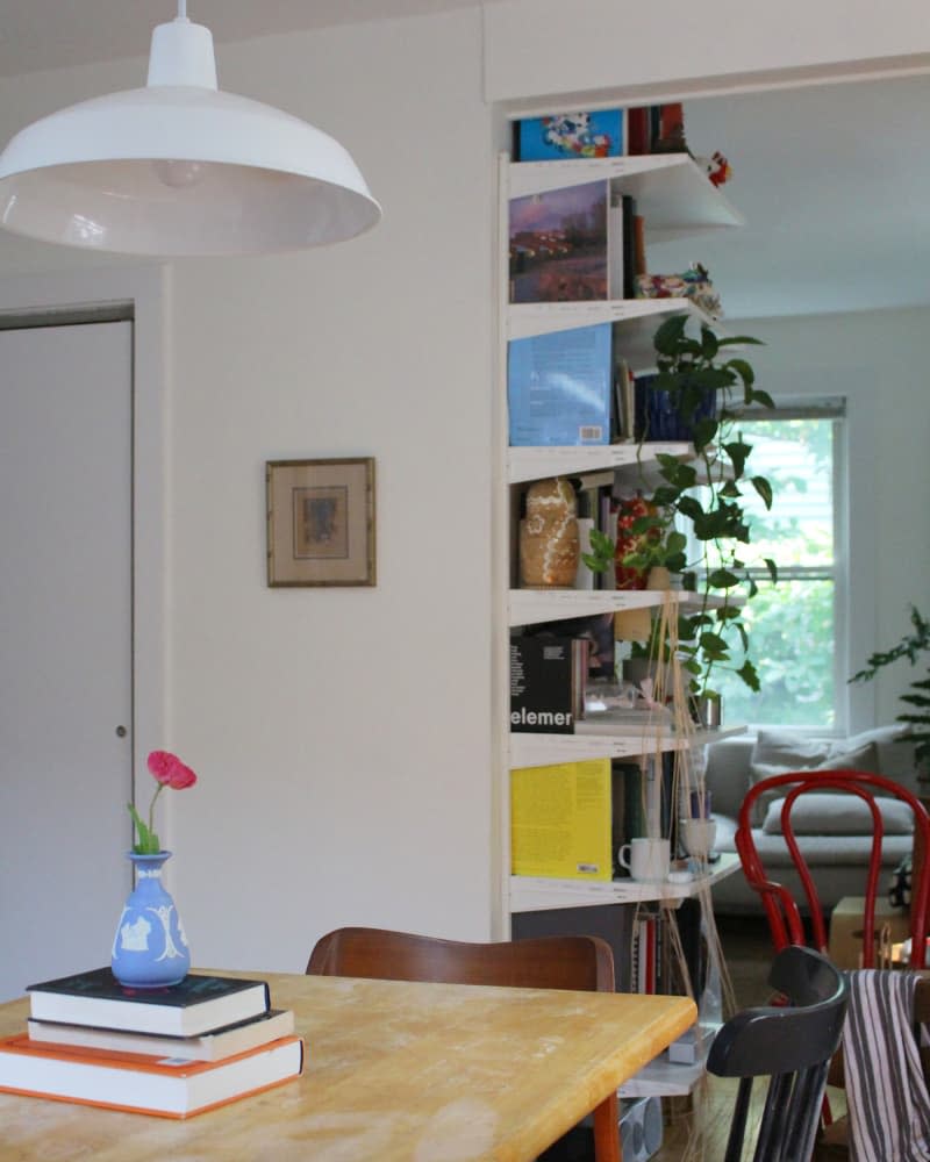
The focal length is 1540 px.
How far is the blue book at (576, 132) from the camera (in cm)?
390.4
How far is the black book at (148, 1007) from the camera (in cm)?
163.1
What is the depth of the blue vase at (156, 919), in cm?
168.2
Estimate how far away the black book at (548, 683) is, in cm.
381.6
